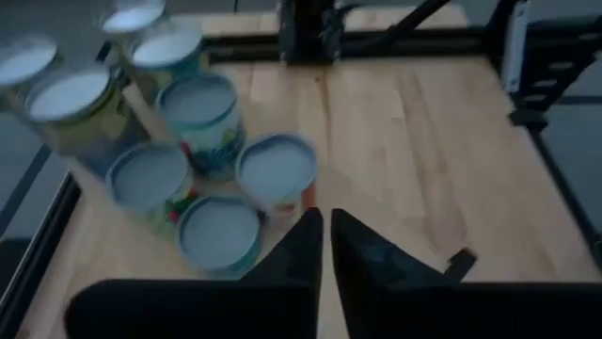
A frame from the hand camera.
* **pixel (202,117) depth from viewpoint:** 235 millimetres.
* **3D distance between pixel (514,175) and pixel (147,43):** 508 millimetres.
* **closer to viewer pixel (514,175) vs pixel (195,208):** Pixel (195,208).
